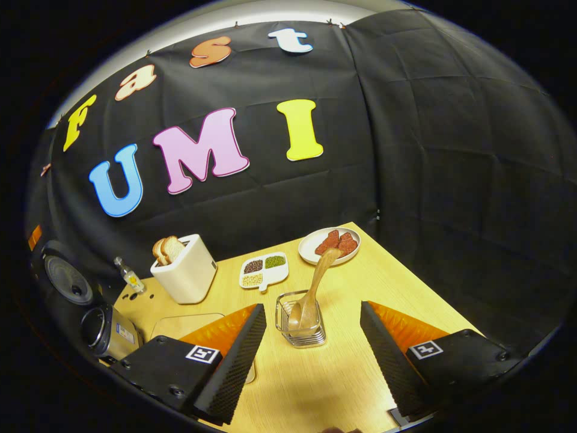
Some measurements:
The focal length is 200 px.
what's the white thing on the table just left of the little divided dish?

it's a toaster with bread sticking out of the top.

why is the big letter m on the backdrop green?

the big m isn't green, it's a pinkish purple.

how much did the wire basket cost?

i can't tell what the wire basket cost from a photo.

Estimate depth: the white toaster at (x=186, y=273). (Unit: centimetres) Tell me briefly.

About 47.5 centimeters.

